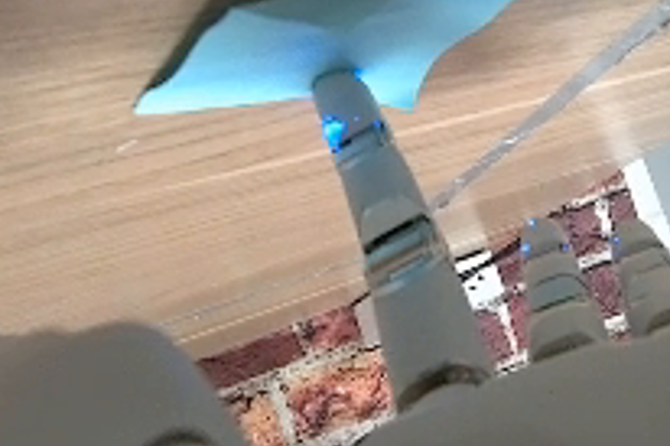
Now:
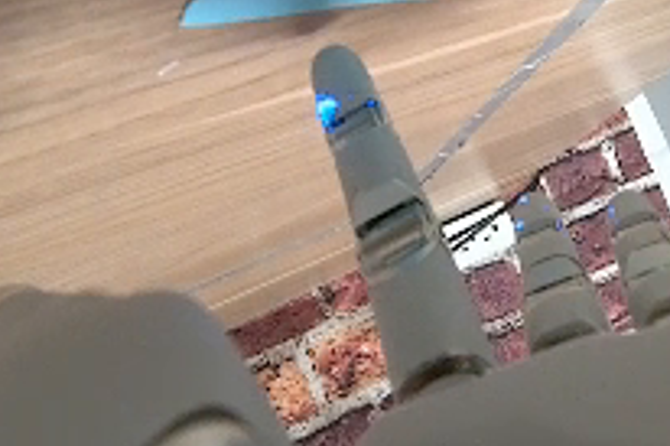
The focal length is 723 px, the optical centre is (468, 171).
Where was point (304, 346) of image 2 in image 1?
[278, 381]
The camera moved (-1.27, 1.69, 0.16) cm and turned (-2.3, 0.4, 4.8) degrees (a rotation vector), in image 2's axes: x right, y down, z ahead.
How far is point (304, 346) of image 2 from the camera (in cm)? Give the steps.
Same point in image 1: (278, 381)
Lens distortion: small, but non-square pixels can throw off triangulation
Estimated depth ≈ 68.4 cm
